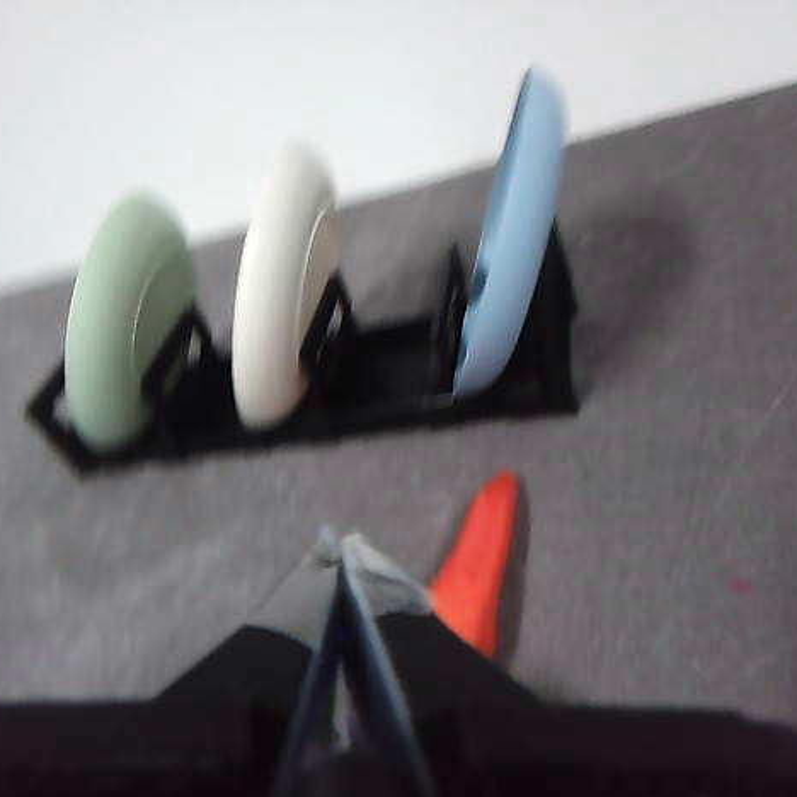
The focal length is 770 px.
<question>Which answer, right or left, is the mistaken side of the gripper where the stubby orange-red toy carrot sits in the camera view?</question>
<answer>left</answer>
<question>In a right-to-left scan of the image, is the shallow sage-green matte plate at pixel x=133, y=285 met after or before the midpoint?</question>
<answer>after</answer>
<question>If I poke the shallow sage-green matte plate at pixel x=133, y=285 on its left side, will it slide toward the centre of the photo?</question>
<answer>yes</answer>
